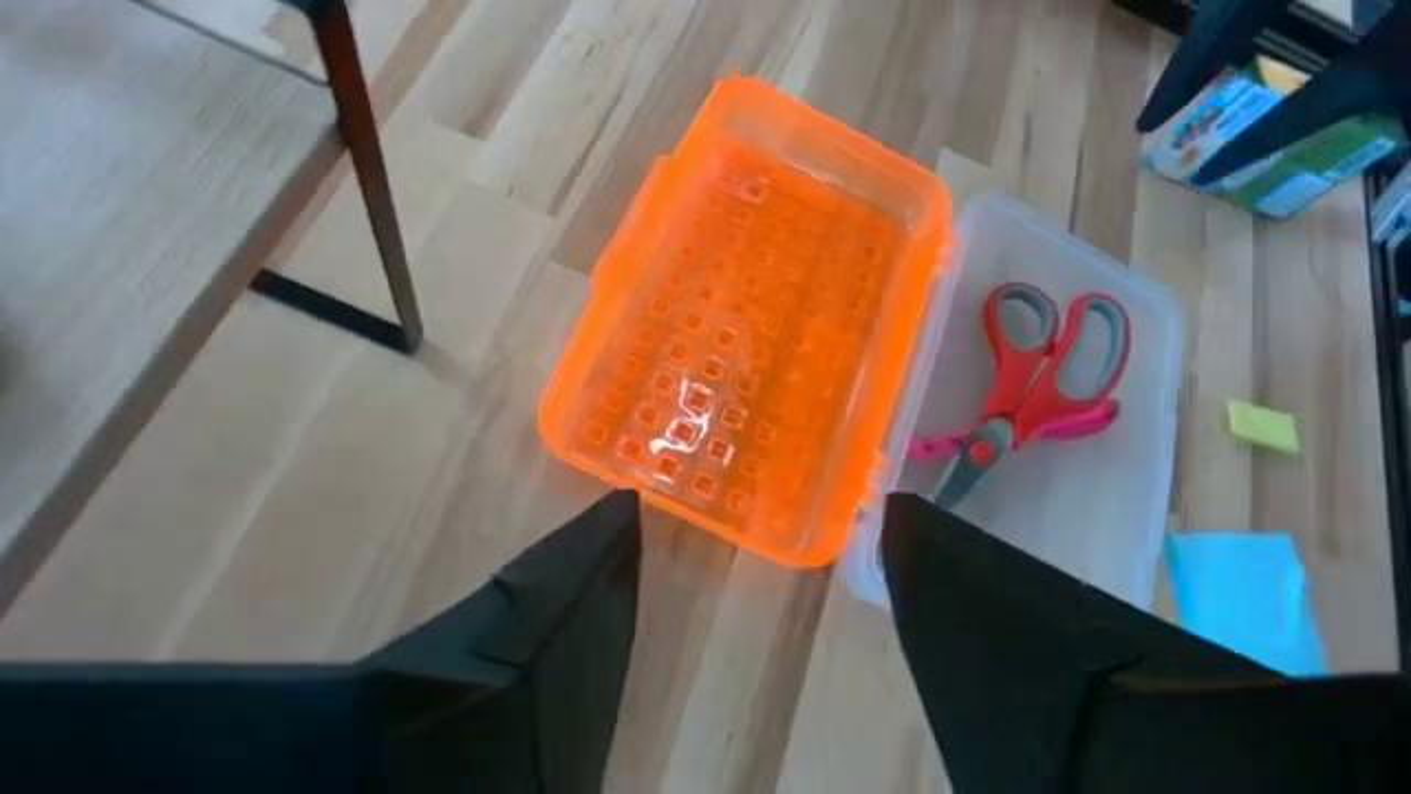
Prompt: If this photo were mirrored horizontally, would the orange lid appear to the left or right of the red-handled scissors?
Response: Right

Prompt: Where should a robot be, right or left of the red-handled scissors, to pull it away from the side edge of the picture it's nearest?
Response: Left

